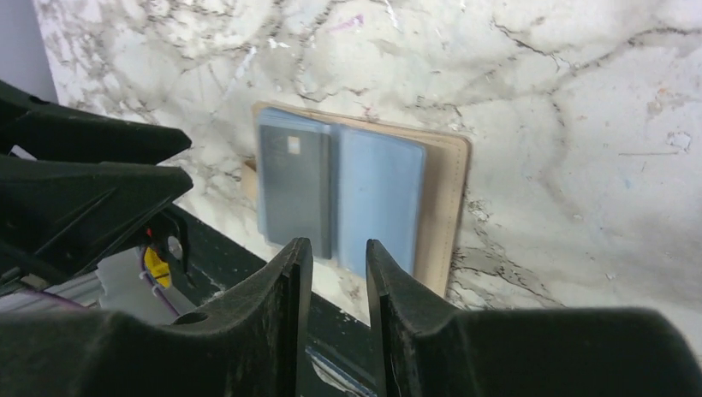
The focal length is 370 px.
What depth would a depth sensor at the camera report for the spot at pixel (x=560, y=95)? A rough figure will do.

roughly 15 centimetres

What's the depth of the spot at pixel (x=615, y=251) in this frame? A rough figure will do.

roughly 15 centimetres

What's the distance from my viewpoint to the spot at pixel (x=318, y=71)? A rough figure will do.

roughly 22 centimetres

